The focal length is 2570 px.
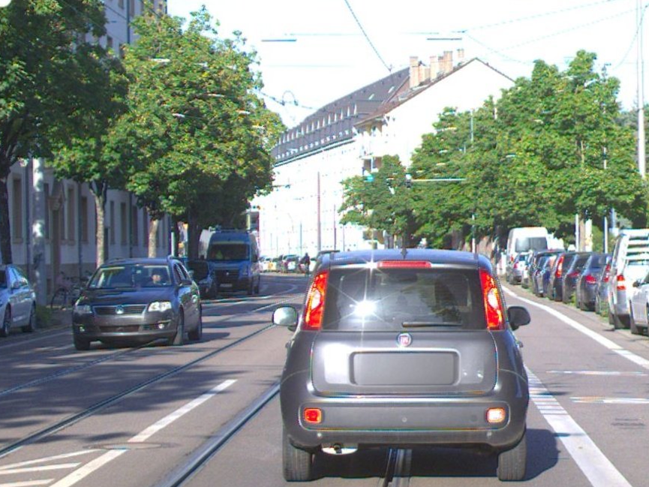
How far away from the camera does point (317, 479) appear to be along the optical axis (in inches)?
634

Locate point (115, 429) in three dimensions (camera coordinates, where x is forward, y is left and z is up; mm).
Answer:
(21935, 1768, -1568)

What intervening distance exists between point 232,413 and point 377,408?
27.1 ft

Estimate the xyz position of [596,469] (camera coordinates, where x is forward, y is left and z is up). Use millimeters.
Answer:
(17915, -1898, -1569)

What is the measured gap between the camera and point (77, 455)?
63.8 feet

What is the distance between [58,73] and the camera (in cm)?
5066

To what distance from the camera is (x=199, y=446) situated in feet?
66.1

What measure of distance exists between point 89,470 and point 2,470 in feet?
1.97

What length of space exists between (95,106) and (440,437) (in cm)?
4501

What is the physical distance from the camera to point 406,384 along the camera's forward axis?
52.9ft

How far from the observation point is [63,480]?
56.0 ft

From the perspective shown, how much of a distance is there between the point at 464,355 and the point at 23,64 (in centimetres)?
3481

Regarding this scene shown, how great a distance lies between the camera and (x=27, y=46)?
49780 millimetres

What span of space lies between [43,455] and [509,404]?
486cm

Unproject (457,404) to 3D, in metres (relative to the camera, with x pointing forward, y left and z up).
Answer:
(15.83, -0.82, -0.98)

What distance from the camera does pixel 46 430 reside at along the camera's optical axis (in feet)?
72.3

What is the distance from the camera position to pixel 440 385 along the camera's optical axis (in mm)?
16136
